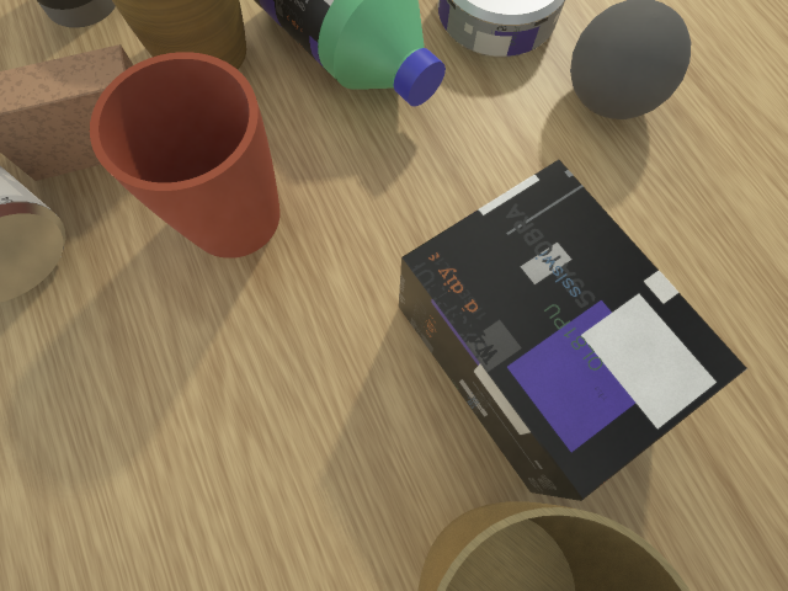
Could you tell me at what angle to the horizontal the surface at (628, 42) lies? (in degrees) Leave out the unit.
36
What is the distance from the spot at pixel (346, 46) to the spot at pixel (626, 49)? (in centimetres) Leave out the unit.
15.6
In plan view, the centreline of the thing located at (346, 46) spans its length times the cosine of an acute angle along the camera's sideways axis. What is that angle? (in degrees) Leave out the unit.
49
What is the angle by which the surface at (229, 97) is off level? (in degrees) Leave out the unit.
87
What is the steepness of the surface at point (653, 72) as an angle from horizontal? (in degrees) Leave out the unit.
52
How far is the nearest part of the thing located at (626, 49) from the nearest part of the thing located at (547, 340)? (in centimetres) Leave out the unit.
8.3
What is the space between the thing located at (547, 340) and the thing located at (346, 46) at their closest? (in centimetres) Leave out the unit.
9.4
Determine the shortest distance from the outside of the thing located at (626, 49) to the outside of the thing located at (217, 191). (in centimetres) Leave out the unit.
19.0
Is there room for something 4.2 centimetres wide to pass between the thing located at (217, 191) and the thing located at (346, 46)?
yep
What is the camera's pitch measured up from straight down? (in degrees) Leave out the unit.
19
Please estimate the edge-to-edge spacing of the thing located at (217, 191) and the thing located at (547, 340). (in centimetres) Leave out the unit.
8.0
